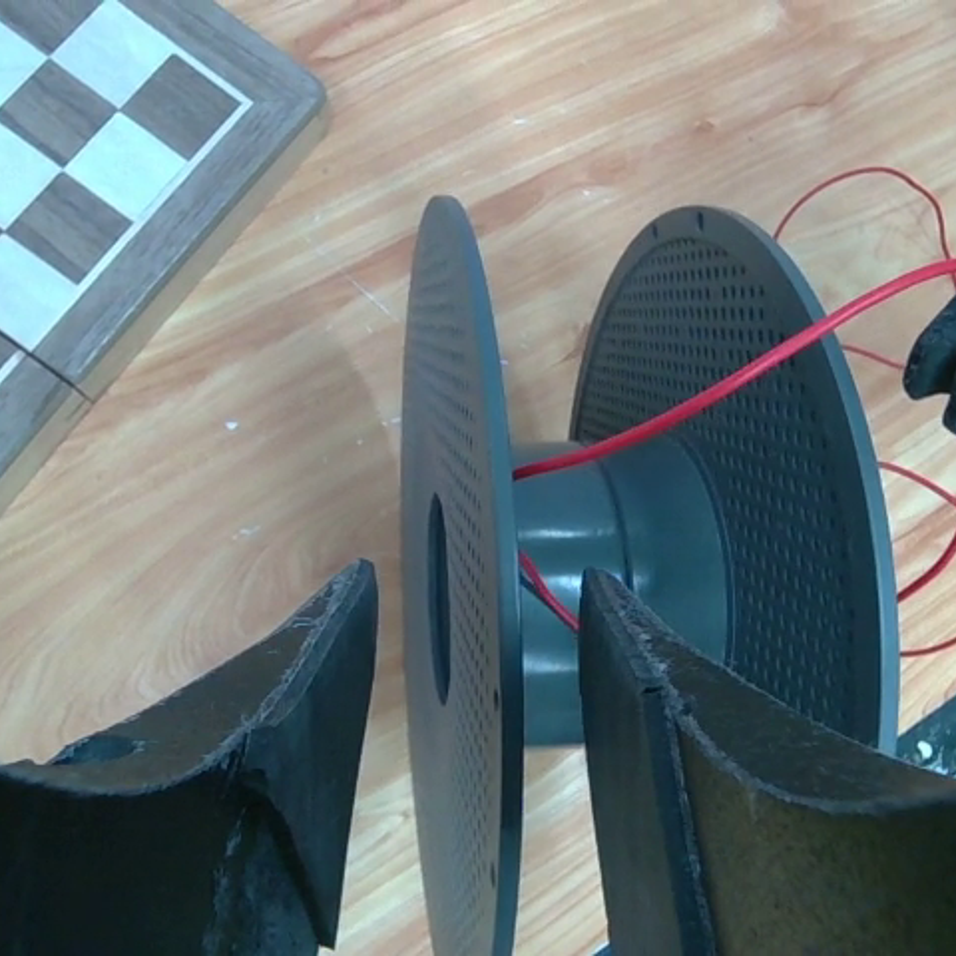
What forward advance puts the fingertips level with the spool at pixel (660, 508) (cm)? 3.6
Need to know: does aligning with the spool at pixel (660, 508) require a leftward move of the jaws? Write 1 for yes and 0 for no. 0
